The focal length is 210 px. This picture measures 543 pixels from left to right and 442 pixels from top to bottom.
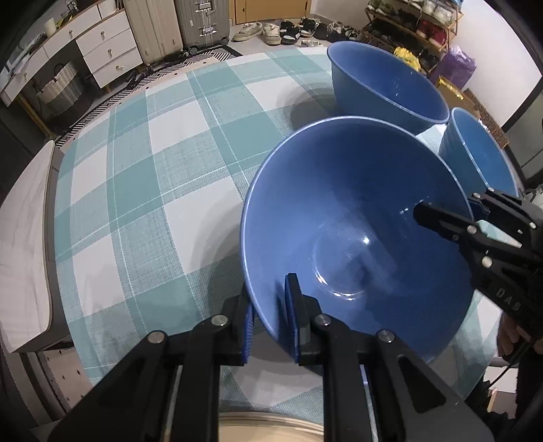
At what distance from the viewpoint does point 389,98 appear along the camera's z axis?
0.24 metres

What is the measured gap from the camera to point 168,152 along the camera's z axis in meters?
0.21

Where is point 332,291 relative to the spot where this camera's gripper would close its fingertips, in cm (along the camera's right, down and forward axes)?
(5.1, 1.8, 2.7)

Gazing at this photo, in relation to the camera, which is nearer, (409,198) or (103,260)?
(409,198)

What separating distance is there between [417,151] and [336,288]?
0.13 meters

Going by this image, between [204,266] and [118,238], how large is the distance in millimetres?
104

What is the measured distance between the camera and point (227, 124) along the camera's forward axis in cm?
22.7

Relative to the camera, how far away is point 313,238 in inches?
6.31

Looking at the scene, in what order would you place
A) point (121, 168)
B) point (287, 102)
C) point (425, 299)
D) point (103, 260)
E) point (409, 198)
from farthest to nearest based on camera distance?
point (287, 102), point (121, 168), point (103, 260), point (409, 198), point (425, 299)

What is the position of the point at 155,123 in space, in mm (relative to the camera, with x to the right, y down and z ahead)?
(-156, -139, 228)

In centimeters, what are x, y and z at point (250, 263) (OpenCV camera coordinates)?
(-0.9, 1.8, 10.1)

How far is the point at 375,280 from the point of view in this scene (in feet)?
0.52

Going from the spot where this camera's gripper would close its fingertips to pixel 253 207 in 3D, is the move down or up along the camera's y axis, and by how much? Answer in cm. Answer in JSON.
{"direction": "up", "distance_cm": 4.5}

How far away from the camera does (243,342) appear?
0.07 meters

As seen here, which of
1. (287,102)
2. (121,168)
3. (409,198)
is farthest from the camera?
(287,102)

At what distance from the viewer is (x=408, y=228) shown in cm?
15.3

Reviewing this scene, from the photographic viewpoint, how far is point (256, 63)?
0.915ft

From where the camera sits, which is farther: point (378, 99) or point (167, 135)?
point (167, 135)

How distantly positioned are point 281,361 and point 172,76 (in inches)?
55.54

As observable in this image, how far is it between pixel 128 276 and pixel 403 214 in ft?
0.86

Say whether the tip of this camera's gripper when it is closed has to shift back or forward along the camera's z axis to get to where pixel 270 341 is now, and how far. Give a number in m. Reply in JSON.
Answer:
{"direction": "forward", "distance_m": 0.026}

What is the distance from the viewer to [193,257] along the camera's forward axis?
0.580 feet

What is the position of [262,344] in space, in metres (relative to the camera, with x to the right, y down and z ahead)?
(-0.006, 0.100, 0.156)

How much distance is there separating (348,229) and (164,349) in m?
0.16

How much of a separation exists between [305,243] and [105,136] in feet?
1.07

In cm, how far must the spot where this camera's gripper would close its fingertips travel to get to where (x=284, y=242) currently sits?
2.7

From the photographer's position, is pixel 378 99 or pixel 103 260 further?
pixel 103 260
